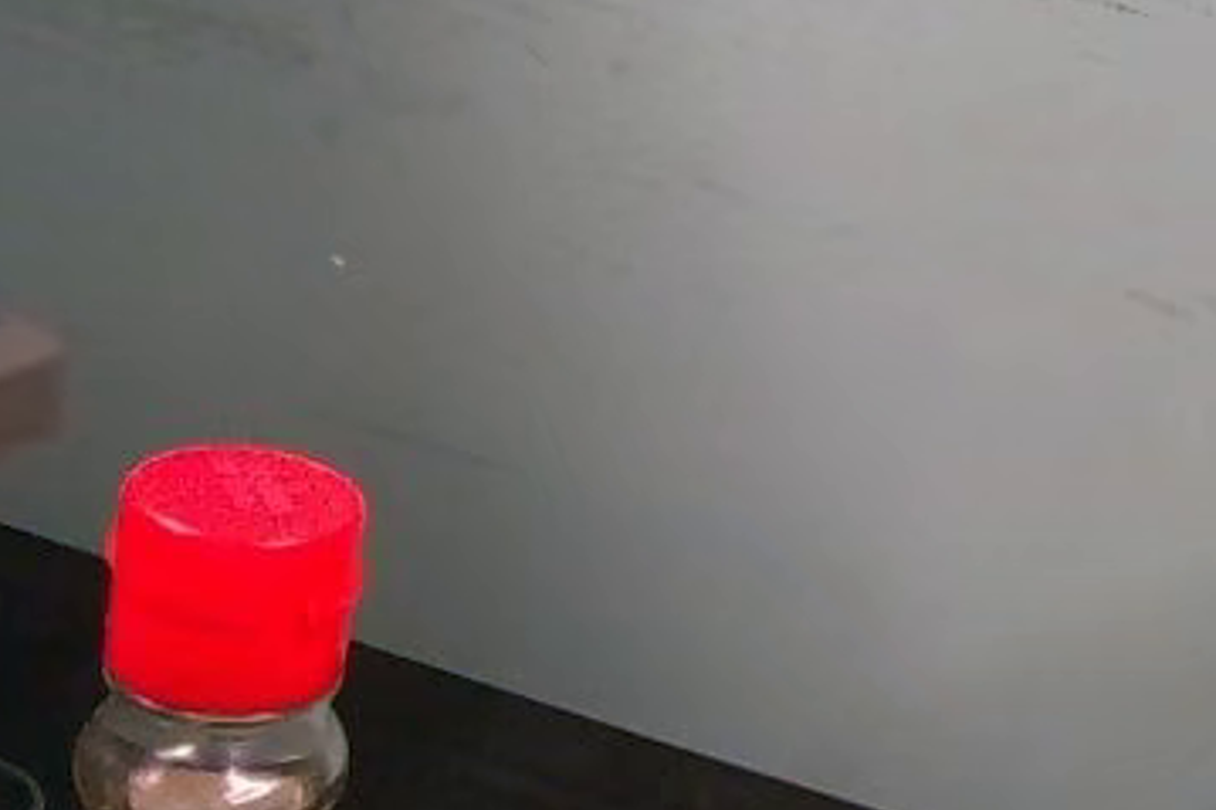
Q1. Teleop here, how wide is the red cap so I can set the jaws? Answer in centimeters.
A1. 3.0 centimeters

